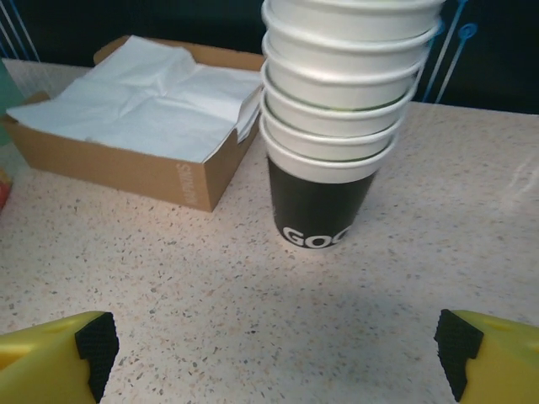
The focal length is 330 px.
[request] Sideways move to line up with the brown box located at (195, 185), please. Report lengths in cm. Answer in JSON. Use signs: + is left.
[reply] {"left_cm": 6.6}
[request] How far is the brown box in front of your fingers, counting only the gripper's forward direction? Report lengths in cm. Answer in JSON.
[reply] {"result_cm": 19.1}
